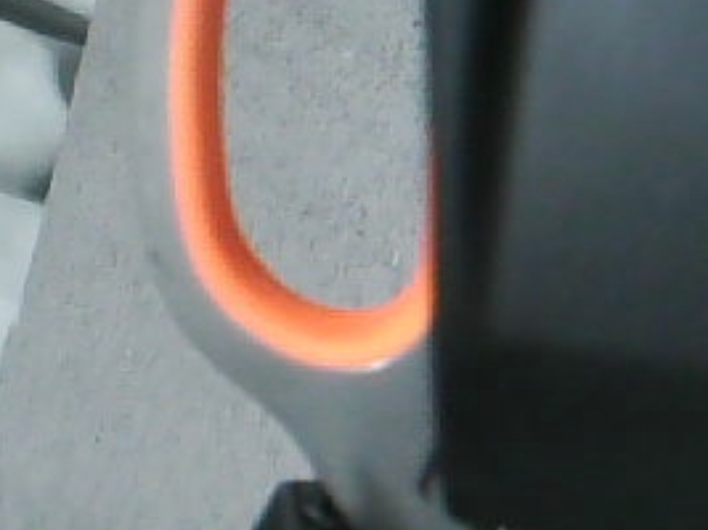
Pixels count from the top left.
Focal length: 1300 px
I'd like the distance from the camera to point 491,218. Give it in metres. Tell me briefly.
The depth of point 491,218 is 0.069 metres.
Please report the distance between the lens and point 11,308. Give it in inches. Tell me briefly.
The distance from the camera to point 11,308 is 25.1 inches.
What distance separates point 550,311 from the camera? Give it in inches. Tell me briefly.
Seen from the camera, point 550,311 lies at a depth of 2.8 inches.
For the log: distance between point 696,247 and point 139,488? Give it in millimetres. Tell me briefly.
Going straight from point 696,247 to point 139,488 covers 476 millimetres.
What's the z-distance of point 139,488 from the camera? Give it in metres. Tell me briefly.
The depth of point 139,488 is 0.525 metres.
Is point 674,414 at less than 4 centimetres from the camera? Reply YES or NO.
NO.
